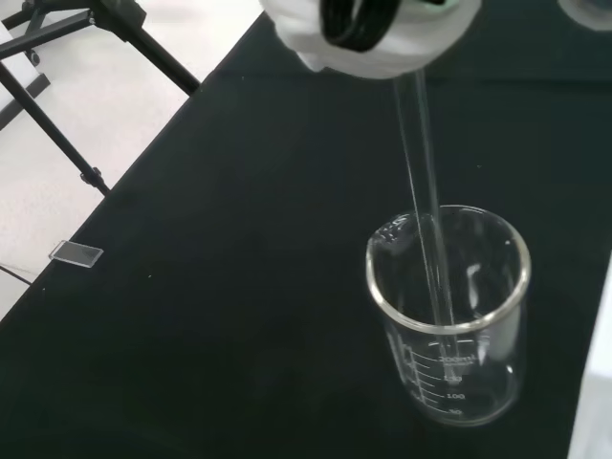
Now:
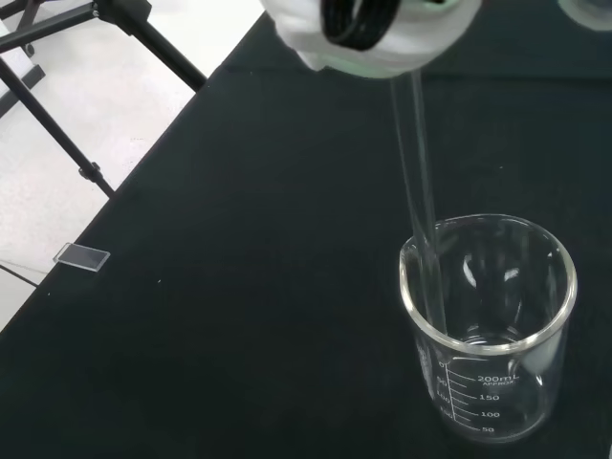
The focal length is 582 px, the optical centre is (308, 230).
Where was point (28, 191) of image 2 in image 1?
[32, 197]
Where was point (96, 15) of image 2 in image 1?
[92, 23]
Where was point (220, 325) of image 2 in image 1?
[207, 318]
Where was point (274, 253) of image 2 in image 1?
[261, 249]
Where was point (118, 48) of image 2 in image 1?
[120, 56]
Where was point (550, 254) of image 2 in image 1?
[507, 242]
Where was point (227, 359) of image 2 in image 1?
[212, 349]
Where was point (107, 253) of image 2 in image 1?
[100, 250]
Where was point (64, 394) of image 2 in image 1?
[57, 384]
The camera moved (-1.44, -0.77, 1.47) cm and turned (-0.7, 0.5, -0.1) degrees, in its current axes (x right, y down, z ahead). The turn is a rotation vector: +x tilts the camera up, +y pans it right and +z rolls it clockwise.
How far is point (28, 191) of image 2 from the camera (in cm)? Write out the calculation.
Match in image 1: (32, 197)
Lens distortion: small
Without the rotation = (32, 197) rotated by (0.7, -0.5, 0.1) degrees = (26, 189)
Shift in x = 26 - 28 = -2 px, too small to triangulate
Estimated depth ≈ 192.0 cm
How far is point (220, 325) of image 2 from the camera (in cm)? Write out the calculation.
Match in image 1: (207, 318)
Lens distortion: small
Without the rotation = (207, 318) rotated by (0.7, -0.5, 0.1) degrees = (202, 311)
Shift in x = 202 - 220 = -18 px
Pixels from centre = 202 - 308 = -106 px
Depth = (focal length * move right - pixels from centre * move ahead) / shift = (582 * (-1.44) - (-106) * 1.47) / (-18) = (-838.08 - (-155.82)) / (-18) = -682.26 / (-18) = 37.9 cm
